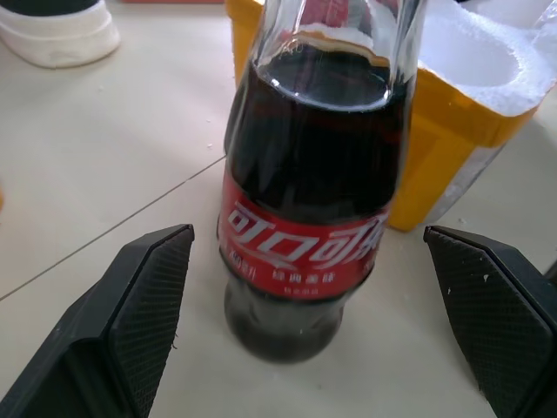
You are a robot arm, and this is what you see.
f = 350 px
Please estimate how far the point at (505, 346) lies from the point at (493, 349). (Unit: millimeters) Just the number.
4
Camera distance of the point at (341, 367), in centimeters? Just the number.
15.6
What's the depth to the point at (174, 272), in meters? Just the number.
0.084
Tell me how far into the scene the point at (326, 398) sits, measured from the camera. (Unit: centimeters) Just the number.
14.8
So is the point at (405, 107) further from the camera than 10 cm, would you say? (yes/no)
no
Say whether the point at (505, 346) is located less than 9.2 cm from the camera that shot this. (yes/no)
yes
